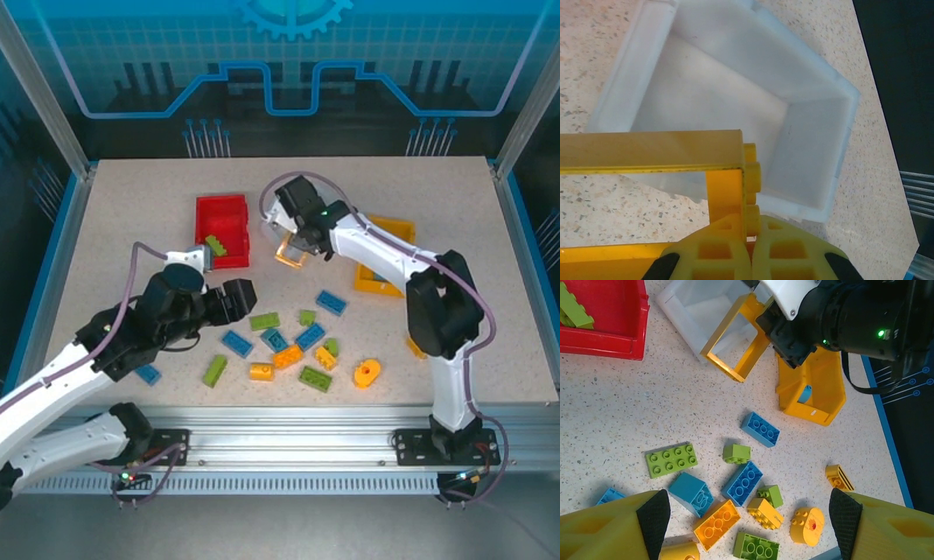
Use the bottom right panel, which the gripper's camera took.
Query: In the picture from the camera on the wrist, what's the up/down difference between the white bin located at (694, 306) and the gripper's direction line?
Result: Should be 2.7 in up.
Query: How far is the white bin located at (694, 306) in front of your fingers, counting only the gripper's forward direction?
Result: Approximately 15.4 in.
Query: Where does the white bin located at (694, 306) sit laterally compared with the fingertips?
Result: Roughly 4.1 in to the left for the white bin located at (694, 306).
